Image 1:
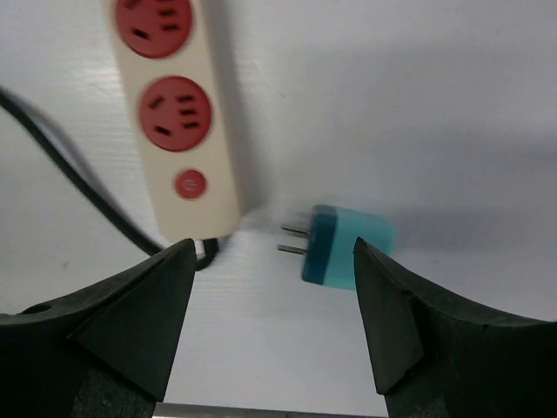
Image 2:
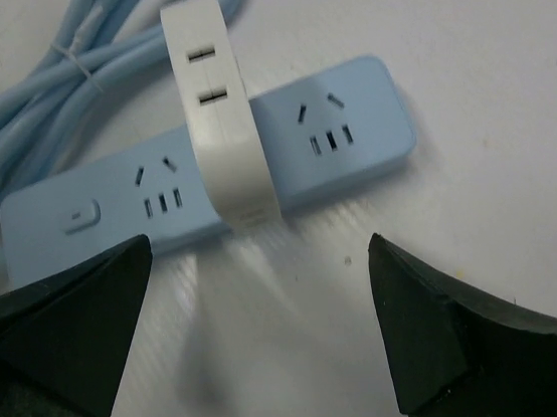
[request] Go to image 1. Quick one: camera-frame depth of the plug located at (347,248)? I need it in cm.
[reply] 18.5 centimetres
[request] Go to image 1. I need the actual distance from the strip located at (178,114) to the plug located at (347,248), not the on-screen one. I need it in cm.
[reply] 11.1 centimetres
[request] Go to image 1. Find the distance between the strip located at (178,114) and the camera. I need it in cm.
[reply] 16.9 centimetres
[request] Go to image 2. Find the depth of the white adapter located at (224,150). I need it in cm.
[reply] 9.5 centimetres
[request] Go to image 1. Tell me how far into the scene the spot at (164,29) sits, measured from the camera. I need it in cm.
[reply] 16.0 centimetres
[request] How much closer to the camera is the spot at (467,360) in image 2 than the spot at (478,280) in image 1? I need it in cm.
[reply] 13.7 centimetres
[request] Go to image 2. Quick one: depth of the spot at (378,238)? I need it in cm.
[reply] 14.1 centimetres
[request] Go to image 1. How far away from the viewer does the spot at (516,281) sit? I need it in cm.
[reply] 20.9 centimetres
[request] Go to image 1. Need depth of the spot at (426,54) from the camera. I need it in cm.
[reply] 18.2 centimetres
